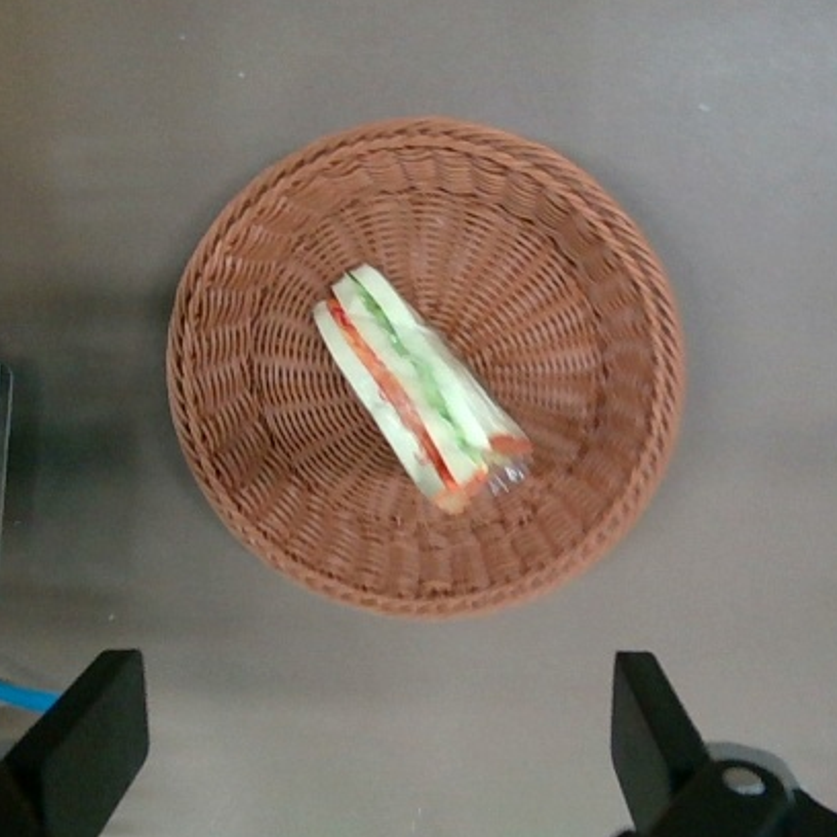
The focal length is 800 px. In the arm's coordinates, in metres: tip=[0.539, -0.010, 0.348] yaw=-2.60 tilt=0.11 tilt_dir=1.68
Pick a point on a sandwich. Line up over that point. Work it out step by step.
Sandwich: at (460, 448)
Spot straight below the gripper: (440, 379)
Offset right in the picture ≈ 0.011 m
Offset up in the picture ≈ -0.029 m
Picture right, in the arm's axes = (cos(yaw), sin(yaw)) = (cos(-2.60), sin(-2.60)) = (-0.857, -0.516)
Picture up, in the arm's axes = (-sin(yaw), cos(yaw)) = (0.516, -0.857)
Move = offset right · picture right + offset up · picture up = 0.011 · (-0.857, -0.516) + (-0.029) · (0.516, -0.857) = (-0.024, 0.019) m
Goal = tip + move = (0.539, -0.010) + (-0.024, 0.019) = (0.515, 0.009) m
Distance to move = √((-0.024)² + 0.019²) = 0.031 m
Lined up before the move (within 0.02 m)? 0.031 ≥ 0.02, so no
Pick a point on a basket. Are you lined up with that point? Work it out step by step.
Basket: at (542, 284)
Spot straight below the gripper: (440, 379)
Offset right in the picture ≈ 0.057 m
Offset up in the picture ≈ 0.040 m
Picture right, in the arm's axes = (cos(yaw), sin(yaw)) = (cos(-2.60), sin(-2.60)) = (-0.857, -0.516)
Picture up, in the arm's axes = (-sin(yaw), cos(yaw)) = (0.516, -0.857)
Move = offset right · picture right + offset up · picture up = 0.057 · (-0.857, -0.516) + 0.040 · (0.516, -0.857) = (-0.028, -0.064) m
Goal = tip + move = (0.539, -0.010) + (-0.028, -0.064) = (0.511, -0.074) m
Distance to move = √((-0.028)² + (-0.064)²) = 0.070 m
Lined up (within 0.02 m)? 0.070 ≥ 0.02, so no
